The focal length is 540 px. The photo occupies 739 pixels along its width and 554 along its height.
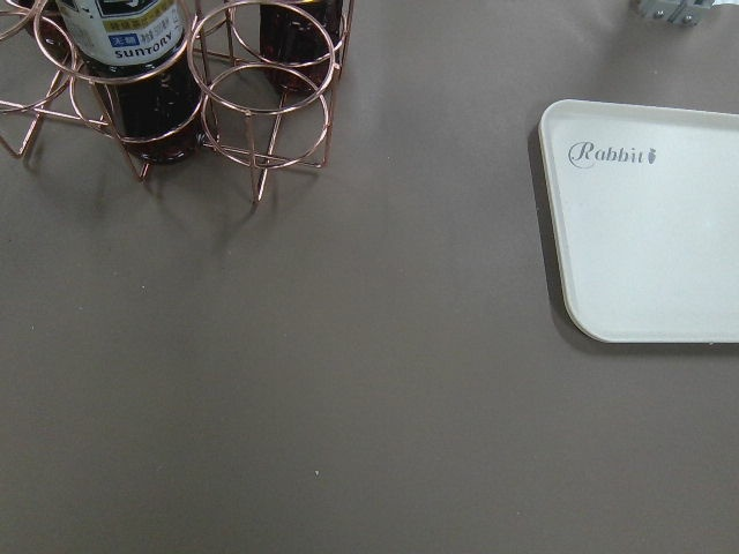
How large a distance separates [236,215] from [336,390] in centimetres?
15.1

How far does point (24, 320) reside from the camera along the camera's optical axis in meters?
0.358

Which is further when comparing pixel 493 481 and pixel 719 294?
pixel 719 294

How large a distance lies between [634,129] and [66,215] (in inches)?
18.92

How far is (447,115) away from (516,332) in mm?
196

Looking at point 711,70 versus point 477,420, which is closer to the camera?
point 477,420

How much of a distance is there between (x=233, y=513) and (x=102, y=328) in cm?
15.1

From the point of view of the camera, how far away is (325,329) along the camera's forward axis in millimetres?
388

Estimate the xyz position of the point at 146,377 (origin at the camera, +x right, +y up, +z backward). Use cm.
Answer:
(-14.9, -6.5, -35.8)

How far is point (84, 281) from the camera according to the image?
37.3 cm

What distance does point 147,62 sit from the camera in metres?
0.313

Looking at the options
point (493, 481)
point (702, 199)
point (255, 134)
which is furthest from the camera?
point (702, 199)

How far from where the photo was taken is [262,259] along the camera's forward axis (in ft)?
1.305

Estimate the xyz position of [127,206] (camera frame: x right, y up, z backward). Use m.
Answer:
(-0.178, 0.055, -0.395)

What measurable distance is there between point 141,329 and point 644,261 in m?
0.396

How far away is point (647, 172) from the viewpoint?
0.477 metres

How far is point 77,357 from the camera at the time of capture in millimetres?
356

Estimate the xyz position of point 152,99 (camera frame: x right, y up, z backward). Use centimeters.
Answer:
(-13.7, 11.4, -33.9)

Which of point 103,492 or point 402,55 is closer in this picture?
point 103,492

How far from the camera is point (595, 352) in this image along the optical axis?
414 millimetres

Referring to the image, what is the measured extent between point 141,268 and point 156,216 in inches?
1.64

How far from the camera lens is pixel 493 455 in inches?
14.82

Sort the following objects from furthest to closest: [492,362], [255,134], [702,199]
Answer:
[702,199] → [255,134] → [492,362]
